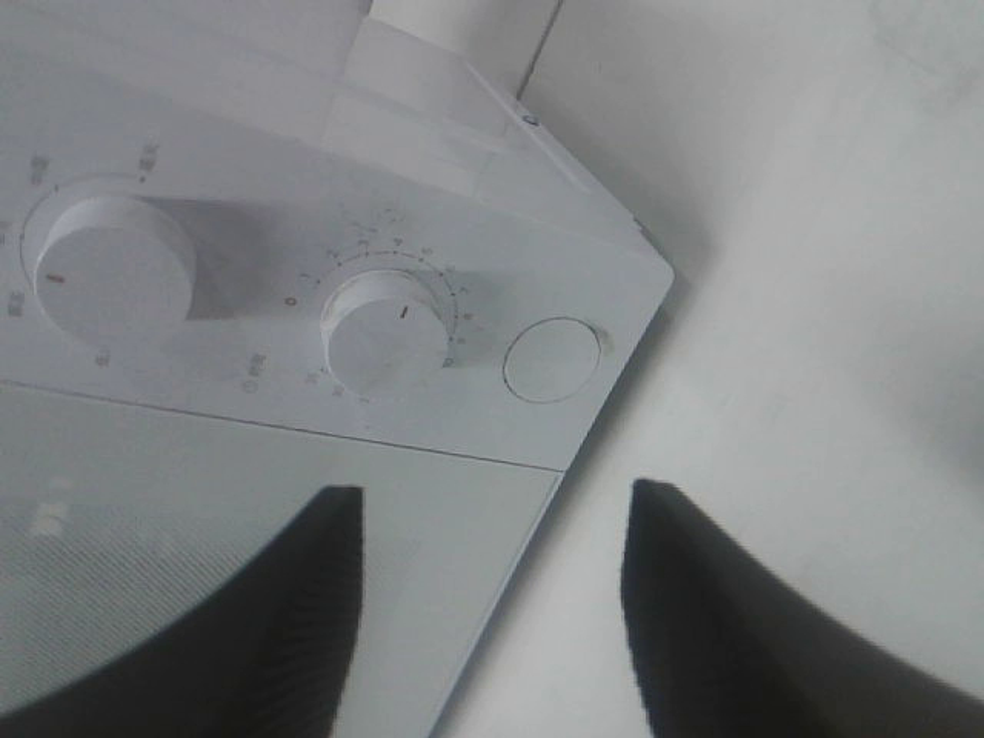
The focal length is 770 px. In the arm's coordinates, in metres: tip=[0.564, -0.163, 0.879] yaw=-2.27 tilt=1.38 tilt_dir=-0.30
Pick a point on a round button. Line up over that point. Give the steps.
Round button: pixel (552, 359)
Going straight down, the gripper lands at: (971, 661)
Offset right in the picture ≈ -0.066 m
Offset up in the picture ≈ 0.116 m
Picture right, in the arm's axes = (cos(yaw), sin(yaw)) = (cos(-2.27), sin(-2.27)) = (-0.644, -0.765)
Picture up, in the arm's axes = (-sin(yaw), cos(yaw)) = (0.765, -0.644)
Move = offset right × picture right + offset up × picture up = -0.066 × (-0.644, -0.765) + 0.116 × (0.765, -0.644) = (0.131, -0.024) m
Goal = tip + move = (0.564, -0.163) + (0.131, -0.024) = (0.695, -0.187) m
Distance to move = √(0.131² + (-0.024)²) = 0.133 m
Lined up to begin with (within 0.02 m)? 0.133 ≥ 0.02, so no
